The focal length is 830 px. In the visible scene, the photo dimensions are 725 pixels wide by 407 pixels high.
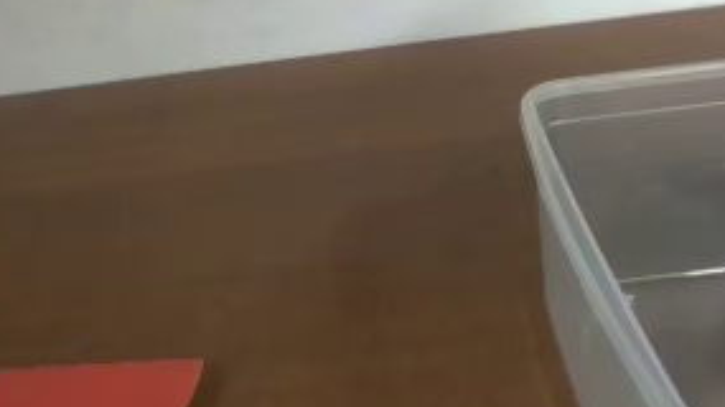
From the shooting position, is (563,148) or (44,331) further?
(44,331)

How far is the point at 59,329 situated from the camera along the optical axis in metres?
0.387

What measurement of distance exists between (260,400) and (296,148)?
0.674ft

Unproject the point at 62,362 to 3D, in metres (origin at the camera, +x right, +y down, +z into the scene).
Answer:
(-0.135, 0.071, 0.368)

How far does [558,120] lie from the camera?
0.321 metres

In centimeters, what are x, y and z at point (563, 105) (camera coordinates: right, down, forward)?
(7.7, -3.8, 31.8)

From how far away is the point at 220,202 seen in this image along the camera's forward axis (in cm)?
46.6

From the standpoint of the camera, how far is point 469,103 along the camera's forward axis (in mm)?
535

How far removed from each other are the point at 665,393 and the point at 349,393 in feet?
0.513

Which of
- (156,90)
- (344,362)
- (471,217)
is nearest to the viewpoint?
(344,362)

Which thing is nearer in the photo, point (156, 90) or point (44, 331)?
point (44, 331)

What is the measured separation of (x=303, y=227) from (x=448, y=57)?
0.723 feet

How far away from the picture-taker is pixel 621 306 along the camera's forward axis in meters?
0.224

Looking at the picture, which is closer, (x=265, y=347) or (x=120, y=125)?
(x=265, y=347)

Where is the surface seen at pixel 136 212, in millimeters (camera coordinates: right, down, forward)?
(-129, 5, 467)

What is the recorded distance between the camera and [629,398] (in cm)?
22.6

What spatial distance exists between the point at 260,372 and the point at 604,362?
156 mm

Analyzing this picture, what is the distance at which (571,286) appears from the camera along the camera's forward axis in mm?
284

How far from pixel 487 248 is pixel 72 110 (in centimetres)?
33.8

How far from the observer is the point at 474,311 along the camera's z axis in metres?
0.368

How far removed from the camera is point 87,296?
1.331 ft

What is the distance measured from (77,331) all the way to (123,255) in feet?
0.193

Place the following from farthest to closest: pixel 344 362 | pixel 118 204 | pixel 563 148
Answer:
1. pixel 118 204
2. pixel 344 362
3. pixel 563 148
